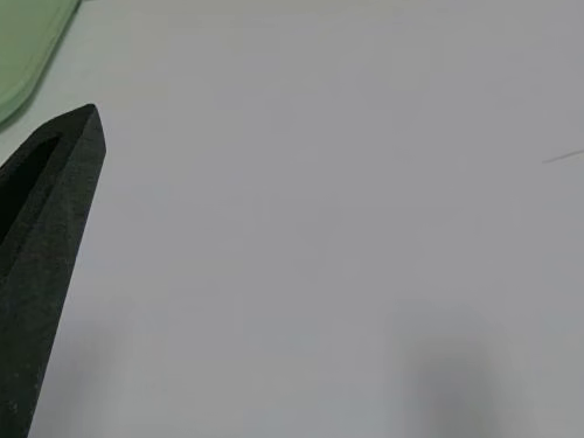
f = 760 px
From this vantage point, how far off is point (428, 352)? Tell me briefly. 21.2 cm.
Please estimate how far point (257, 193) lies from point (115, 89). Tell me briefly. I get 7.8 cm.
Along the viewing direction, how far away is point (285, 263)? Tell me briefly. That's 23.3 cm.
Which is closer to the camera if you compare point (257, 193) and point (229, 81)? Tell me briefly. Looks like point (257, 193).
